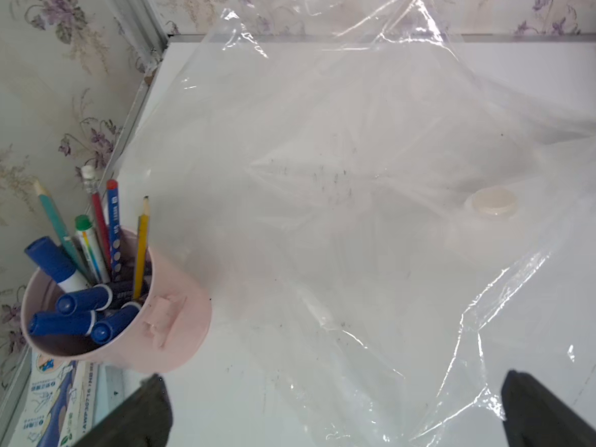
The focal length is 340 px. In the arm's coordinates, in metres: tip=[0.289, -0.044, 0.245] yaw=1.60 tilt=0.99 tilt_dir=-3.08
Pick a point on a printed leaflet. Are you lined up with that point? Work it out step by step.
Printed leaflet: pixel (46, 404)
Spot straight below the gripper: (356, 404)
Error right in the picture: about -0.246 m
Error up in the picture: about 0.001 m
Picture right, in the arm's axes = (cos(yaw), sin(yaw)) = (cos(1.60), sin(1.60)) = (-0.029, 1.000)
Picture up, in the arm's axes = (-sin(yaw), cos(yaw)) = (-1.000, -0.029)
Move = error right * picture right + error up * picture up = -0.246 * (-0.029, 1.000) + 0.001 * (-1.000, -0.029) = (0.006, -0.246) m
Goal = tip + move = (0.289, -0.044) + (0.006, -0.246) = (0.295, -0.290) m
Length of the move = sqrt(0.006^2 + (-0.246)^2) = 0.246 m
Lined up (within 0.02 m)? 0.246 >= 0.02, so no
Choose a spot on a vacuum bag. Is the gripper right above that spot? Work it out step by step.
Vacuum bag: pixel (387, 161)
Spot straight below the gripper: (356, 404)
Error right in the picture: about 0.044 m
Error up in the picture: about 0.241 m
Picture right, in the arm's axes = (cos(yaw), sin(yaw)) = (cos(1.60), sin(1.60)) = (-0.029, 1.000)
Picture up, in the arm's axes = (-sin(yaw), cos(yaw)) = (-1.000, -0.029)
Move = error right * picture right + error up * picture up = 0.044 * (-0.029, 1.000) + 0.241 * (-1.000, -0.029) = (-0.242, 0.037) m
Goal = tip + move = (0.289, -0.044) + (-0.242, 0.037) = (0.047, -0.007) m
Length of the move = sqrt((-0.242)^2 + 0.037^2) = 0.245 m
Lined up (within 0.02 m)? 0.245 >= 0.02, so no
